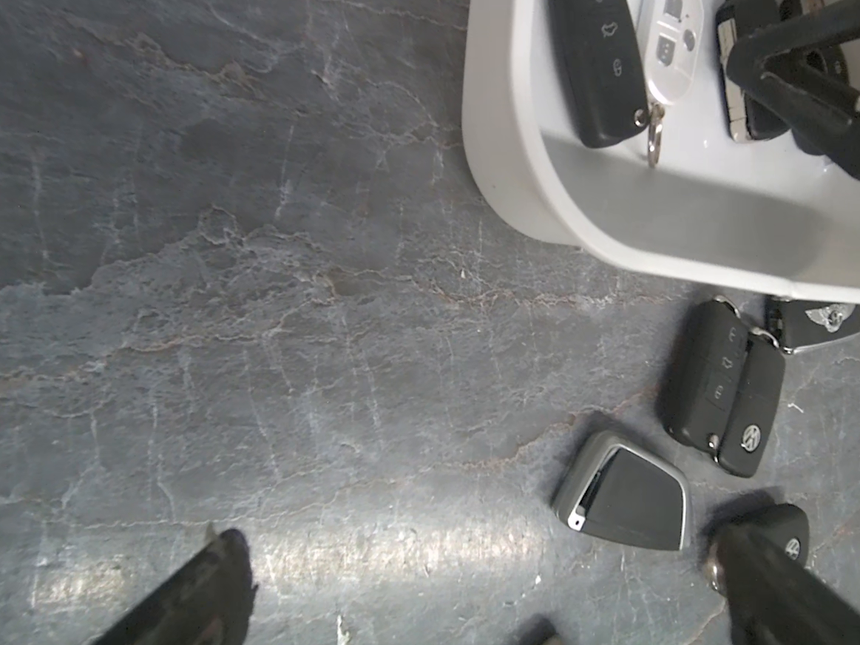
Centering the tool tip on the black car key at (591, 18) calls for a sideways translation of 41 mm right.
Along where the gripper points, the separation between its tips and the black car key at (591, 18) is 148 mm.
For the jaws to point directly at the black car key at (591, 18), the camera frame direction is up.
